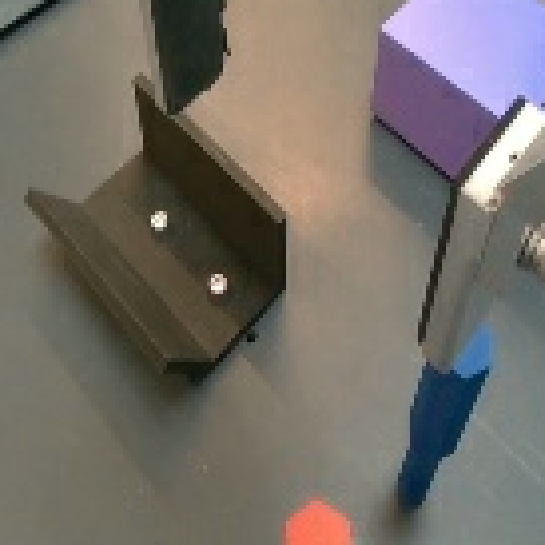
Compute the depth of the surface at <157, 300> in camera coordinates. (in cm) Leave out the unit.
34.4
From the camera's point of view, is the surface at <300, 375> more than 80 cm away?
Nope.
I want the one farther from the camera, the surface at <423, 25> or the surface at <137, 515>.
surface at <423, 25>
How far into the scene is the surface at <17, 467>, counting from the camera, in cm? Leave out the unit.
30.9
